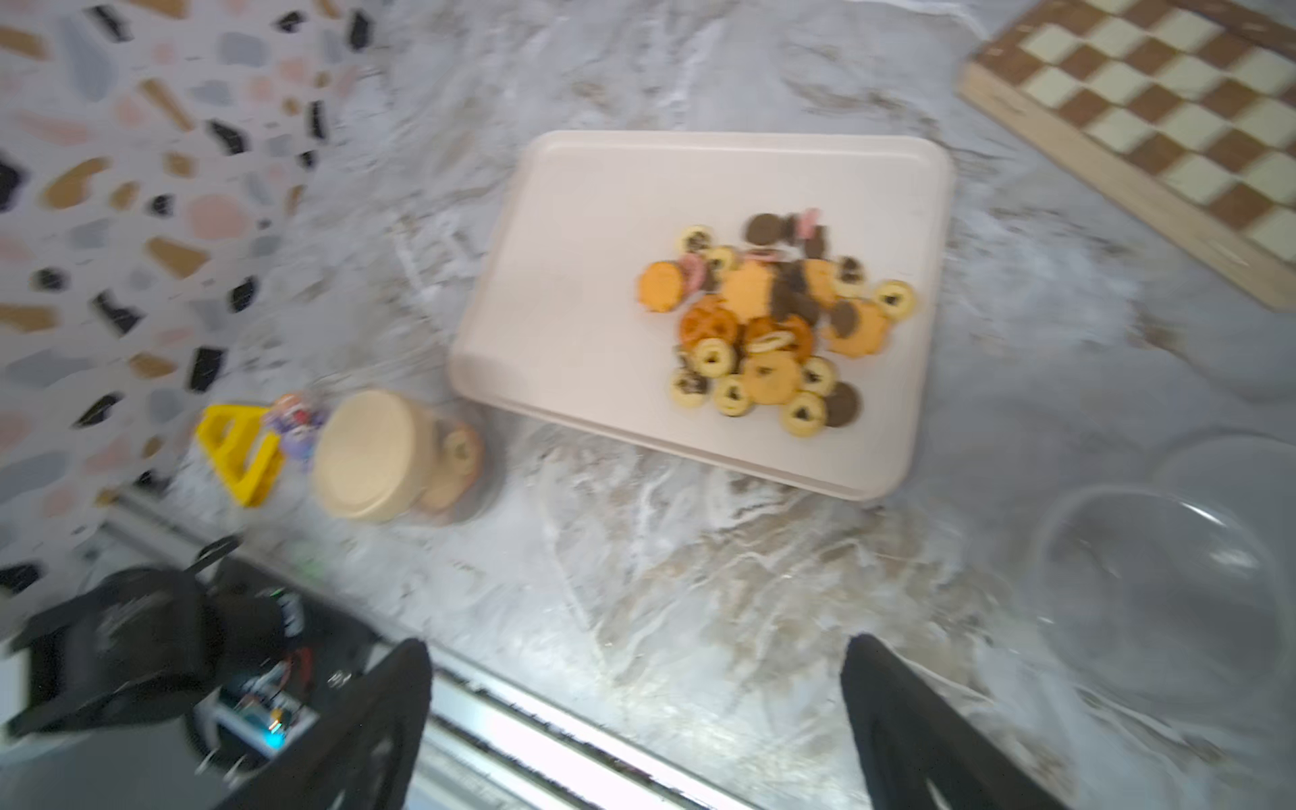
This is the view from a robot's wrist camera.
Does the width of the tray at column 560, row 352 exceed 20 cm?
Yes.
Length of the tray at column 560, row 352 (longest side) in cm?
Roughly 38.6 cm.
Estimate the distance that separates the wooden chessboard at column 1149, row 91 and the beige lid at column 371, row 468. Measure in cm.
Roughly 55.4 cm.
